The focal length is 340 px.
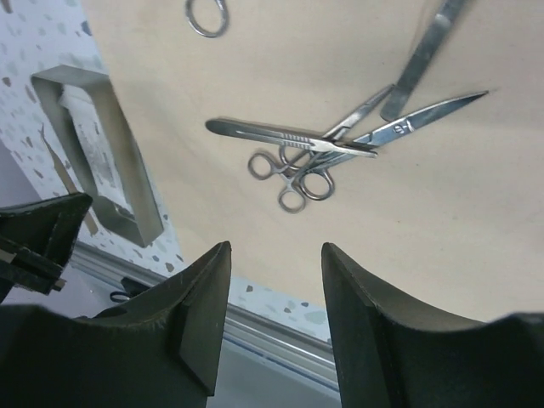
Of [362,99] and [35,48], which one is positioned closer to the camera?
[362,99]

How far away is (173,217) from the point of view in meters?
0.376

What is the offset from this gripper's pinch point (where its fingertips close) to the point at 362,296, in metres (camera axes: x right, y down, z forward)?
(0.023, 0.004, -0.063)

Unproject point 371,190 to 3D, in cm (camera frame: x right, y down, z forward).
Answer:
(6.4, -1.3, 22.9)

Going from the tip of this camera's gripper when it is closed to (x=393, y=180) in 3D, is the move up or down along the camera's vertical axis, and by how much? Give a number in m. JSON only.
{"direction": "up", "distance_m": 0.037}

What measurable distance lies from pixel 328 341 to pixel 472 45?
32.3cm

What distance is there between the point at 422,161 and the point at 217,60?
0.493 ft

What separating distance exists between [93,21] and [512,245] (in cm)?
33.9

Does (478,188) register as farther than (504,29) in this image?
Yes

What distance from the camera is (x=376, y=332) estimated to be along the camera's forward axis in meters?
0.068

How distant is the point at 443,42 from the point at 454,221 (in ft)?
0.354

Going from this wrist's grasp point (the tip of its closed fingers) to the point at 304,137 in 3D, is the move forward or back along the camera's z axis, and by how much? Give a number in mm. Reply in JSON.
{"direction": "forward", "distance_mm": 77}

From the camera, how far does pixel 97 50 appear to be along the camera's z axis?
0.285 metres

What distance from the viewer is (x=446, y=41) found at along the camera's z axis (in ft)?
0.520

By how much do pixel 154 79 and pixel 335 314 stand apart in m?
0.237

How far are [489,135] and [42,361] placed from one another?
20.1cm

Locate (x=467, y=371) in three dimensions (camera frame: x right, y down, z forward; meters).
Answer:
(0.024, 0.021, 0.042)

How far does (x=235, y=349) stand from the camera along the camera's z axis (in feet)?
1.732

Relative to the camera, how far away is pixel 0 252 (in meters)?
0.240

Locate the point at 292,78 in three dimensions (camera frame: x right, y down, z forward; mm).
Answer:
(9, -82, 208)

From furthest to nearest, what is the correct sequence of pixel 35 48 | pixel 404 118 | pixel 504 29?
pixel 35 48, pixel 404 118, pixel 504 29

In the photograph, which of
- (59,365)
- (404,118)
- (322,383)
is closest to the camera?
(59,365)

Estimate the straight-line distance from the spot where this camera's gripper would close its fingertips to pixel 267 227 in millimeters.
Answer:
158

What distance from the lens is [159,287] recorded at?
93mm

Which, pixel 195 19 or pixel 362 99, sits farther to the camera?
pixel 195 19

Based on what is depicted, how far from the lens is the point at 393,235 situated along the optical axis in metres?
0.243

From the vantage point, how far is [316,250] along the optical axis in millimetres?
293
